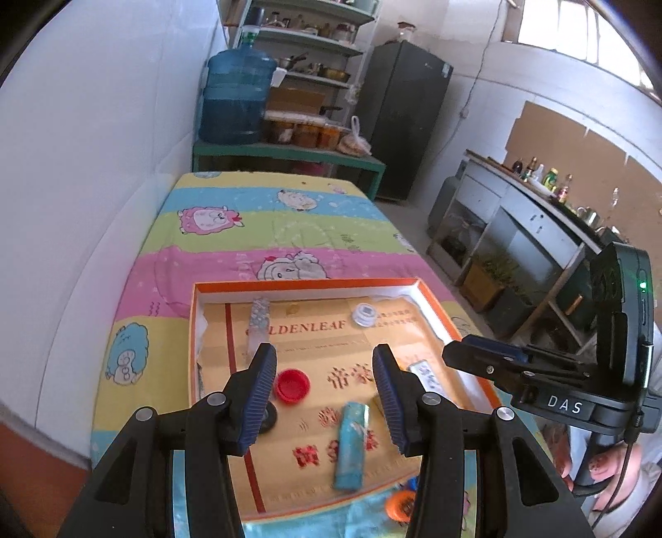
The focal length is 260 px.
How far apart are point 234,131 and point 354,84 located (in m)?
1.407

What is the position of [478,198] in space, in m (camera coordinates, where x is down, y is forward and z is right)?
(-0.484, 1.209, 0.862)

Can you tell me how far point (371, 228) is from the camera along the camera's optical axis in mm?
520

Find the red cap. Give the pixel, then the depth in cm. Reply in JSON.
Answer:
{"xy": [291, 385], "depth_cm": 21.5}

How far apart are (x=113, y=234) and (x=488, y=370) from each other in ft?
1.277

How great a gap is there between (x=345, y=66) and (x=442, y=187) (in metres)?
1.422

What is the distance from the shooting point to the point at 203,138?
2.587 ft

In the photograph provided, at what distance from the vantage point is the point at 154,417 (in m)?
0.061

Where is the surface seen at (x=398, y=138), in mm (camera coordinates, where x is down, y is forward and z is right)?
(-1211, 1831, 605)

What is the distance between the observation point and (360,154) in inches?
39.86

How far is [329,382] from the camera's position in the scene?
23.1 cm

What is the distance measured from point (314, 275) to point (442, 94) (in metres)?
2.245

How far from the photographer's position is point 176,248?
328 millimetres

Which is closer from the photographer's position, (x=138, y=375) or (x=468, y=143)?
(x=138, y=375)

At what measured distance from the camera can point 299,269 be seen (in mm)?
356

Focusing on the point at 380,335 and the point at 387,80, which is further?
the point at 387,80

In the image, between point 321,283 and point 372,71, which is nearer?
point 321,283

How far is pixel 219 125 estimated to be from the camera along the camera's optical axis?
0.769 m
